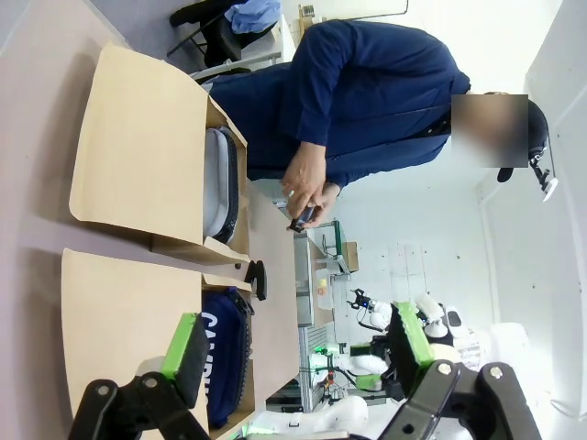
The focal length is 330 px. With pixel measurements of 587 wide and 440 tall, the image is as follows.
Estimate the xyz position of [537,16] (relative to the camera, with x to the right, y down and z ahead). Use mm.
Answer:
(1709, -1469, 1528)

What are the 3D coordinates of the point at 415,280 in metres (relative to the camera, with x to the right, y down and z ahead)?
(1.320, 0.607, 3.395)

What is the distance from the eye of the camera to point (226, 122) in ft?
1.81

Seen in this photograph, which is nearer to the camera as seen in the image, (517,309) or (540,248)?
(540,248)

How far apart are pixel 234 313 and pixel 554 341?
8.896 ft

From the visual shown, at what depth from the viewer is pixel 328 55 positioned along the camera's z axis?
2.044 feet

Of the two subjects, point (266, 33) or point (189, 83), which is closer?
point (189, 83)

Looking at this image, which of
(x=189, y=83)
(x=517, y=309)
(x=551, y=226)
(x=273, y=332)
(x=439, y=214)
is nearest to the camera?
(x=189, y=83)

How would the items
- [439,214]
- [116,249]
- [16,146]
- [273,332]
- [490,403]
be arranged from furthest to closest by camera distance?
[439,214] → [273,332] → [116,249] → [16,146] → [490,403]

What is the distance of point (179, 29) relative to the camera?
72.09 inches

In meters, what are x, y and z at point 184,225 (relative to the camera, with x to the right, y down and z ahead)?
(-0.135, 0.001, 0.397)

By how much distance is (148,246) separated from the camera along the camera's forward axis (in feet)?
1.43

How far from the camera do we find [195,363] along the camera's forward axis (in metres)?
0.12

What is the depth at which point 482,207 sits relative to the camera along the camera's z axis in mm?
3368

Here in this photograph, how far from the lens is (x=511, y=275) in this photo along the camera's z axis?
274.7cm

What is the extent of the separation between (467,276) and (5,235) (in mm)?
3747

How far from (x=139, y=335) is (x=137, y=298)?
0.04 meters

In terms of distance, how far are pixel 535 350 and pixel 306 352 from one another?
2.05 meters

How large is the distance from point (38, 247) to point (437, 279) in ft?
11.83

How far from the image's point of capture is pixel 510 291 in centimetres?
275.7

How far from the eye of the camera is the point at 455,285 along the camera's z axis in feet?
10.68

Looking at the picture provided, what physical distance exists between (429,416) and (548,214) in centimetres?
287.3

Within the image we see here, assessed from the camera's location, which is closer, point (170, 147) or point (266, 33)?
point (170, 147)
